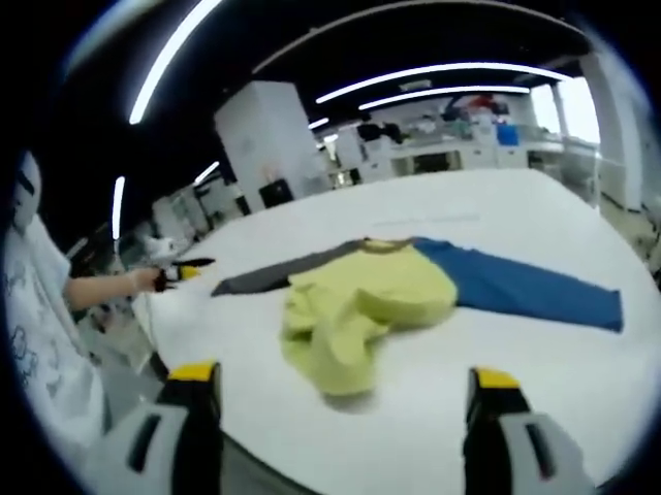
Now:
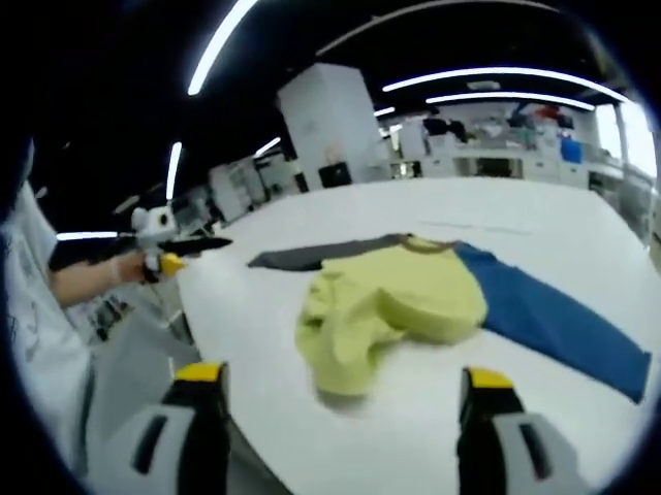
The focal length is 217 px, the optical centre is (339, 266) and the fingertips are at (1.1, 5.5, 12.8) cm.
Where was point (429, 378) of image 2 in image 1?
[424, 360]
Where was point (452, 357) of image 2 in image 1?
[439, 337]
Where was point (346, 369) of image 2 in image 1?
[349, 370]
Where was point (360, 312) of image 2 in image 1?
[347, 315]
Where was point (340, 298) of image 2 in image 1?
[319, 307]
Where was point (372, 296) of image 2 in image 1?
[353, 298]
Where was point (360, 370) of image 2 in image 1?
[362, 368]
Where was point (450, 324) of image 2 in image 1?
[429, 309]
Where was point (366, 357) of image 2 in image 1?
[365, 354]
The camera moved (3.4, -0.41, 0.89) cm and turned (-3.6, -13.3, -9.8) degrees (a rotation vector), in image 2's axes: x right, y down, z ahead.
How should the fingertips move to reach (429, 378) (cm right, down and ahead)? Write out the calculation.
In image 1: (424, 360)
Lens distortion: too large to triangulate
Depth ≈ 19.4 cm
Right of the camera ≈ 9.5 cm
Down from the camera ≈ 12.0 cm
Offset = (right, down, depth) − fingertips = (9.5, 12.0, 19.4) − (1.1, 5.5, 12.8) = (8.4, 6.5, 6.6) cm
Would the fingertips close on that exact spot? no
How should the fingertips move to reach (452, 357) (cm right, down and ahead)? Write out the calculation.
In image 1: (439, 337)
Lens distortion: too large to triangulate
Depth ≈ 20.6 cm
Right of the camera ≈ 12.8 cm
Down from the camera ≈ 10.3 cm
Offset = (right, down, depth) − fingertips = (12.8, 10.3, 20.6) − (1.1, 5.5, 12.8) = (11.7, 4.8, 7.8) cm
Would the fingertips close on that exact spot? no
